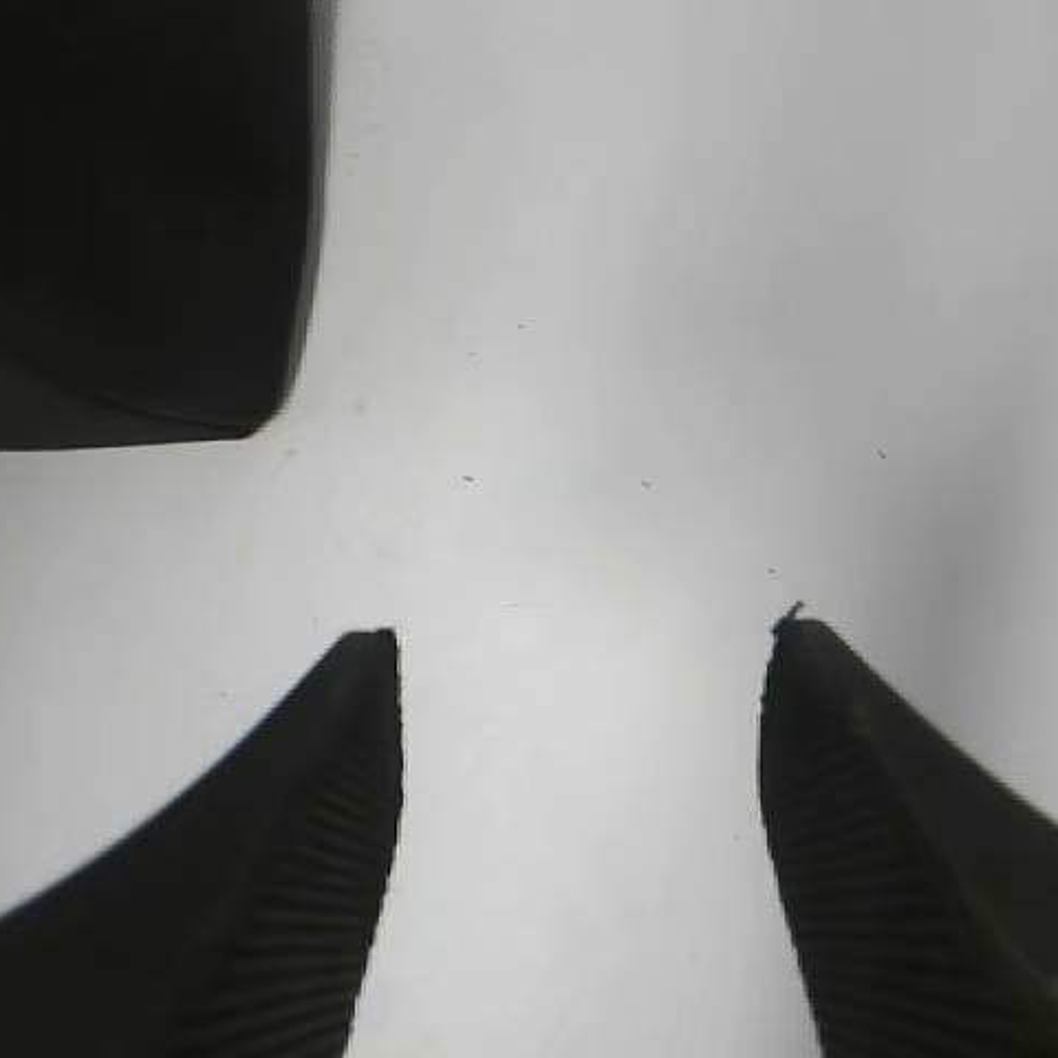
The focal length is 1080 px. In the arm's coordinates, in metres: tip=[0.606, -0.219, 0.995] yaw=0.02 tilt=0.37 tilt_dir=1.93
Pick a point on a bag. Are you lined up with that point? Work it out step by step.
Bag: pixel (82, 221)
Spot straight below the gripper: (658, 520)
Offset right in the image ≈ -0.120 m
Offset up in the image ≈ 0.075 m
Image right, in the arm's axes = (cos(yaw), sin(yaw)) = (cos(0.02), sin(0.02)) = (1.000, 0.020)
Image up, in the arm's axes = (-sin(yaw), cos(yaw)) = (-0.020, 1.000)
Move = offset right × image right + offset up × image up = -0.120 × (1.000, 0.020) + 0.075 × (-0.020, 1.000) = (-0.121, 0.073) m
Goal = tip + move = (0.606, -0.219) + (-0.121, 0.073) = (0.485, -0.146) m
Length of the move = √((-0.121)² + 0.073²) = 0.141 m
Lined up (within 0.02 m)? 0.141 ≥ 0.02, so no
